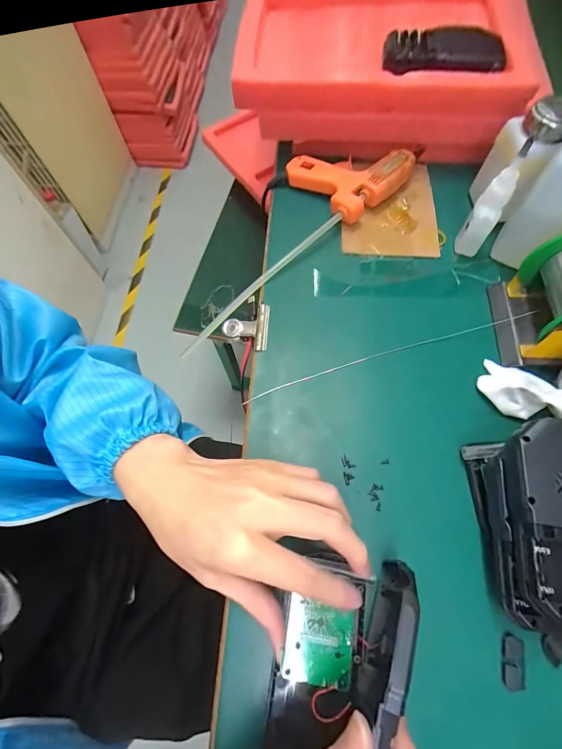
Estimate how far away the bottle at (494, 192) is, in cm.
31.5
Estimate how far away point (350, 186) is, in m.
0.38
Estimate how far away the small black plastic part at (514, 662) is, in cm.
22.5
